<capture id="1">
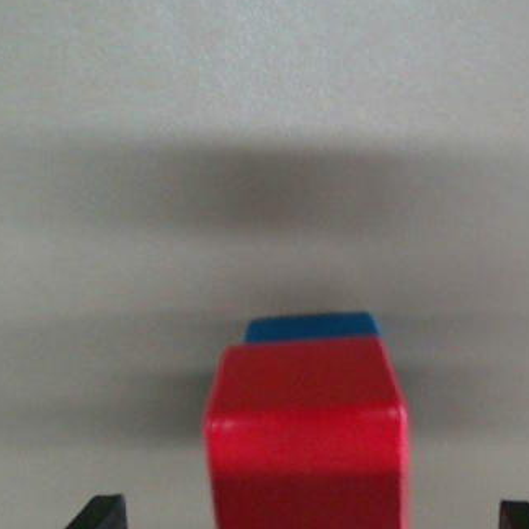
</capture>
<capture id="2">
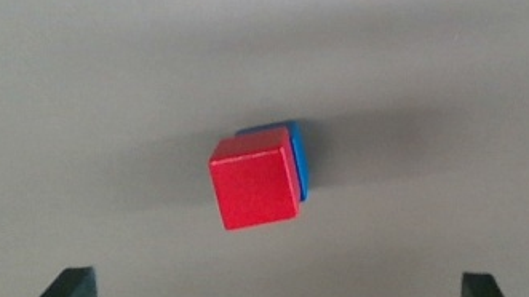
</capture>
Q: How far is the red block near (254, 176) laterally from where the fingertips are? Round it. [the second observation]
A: Approximately 3 cm to the left.
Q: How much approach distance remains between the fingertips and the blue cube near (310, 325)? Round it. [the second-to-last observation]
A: Roughly 8 cm.
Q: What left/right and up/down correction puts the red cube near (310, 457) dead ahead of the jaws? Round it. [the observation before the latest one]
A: Roughly 0 cm to the left and 2 cm up.
